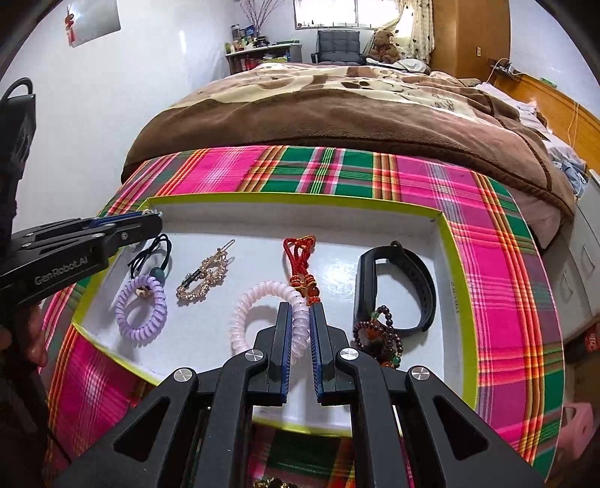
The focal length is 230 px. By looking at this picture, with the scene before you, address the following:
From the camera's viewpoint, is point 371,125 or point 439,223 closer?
point 439,223

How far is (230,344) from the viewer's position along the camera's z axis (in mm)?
137

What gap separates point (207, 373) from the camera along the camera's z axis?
0.07 m

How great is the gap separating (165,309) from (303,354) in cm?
10.7

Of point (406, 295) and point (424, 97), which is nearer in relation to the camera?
point (406, 295)

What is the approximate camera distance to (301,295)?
143mm

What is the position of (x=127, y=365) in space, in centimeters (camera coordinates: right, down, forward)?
(-10.4, 6.9, 9.8)

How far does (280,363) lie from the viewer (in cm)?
7.8

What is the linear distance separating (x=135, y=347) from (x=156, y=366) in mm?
28

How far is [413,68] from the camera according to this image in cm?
152.3

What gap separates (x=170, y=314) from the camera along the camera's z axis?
0.500 feet

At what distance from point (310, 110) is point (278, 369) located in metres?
0.65

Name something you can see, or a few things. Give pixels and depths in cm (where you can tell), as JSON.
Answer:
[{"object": "brown blanket", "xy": [338, 113], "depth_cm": 53.4}, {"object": "purple coil tie", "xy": [141, 308]}, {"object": "pink-and-green plaid cloth", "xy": [503, 263]}, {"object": "black band", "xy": [398, 285]}, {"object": "black elastic tie", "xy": [154, 255]}, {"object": "red tassel", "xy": [300, 263], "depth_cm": 16.3}]

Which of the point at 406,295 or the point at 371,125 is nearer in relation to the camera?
the point at 406,295

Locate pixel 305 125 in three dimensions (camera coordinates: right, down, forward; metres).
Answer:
(0.019, -0.329, 0.535)

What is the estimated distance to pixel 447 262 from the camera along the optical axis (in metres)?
0.14

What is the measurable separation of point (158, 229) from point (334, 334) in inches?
5.79

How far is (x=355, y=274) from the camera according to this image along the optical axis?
0.532 ft
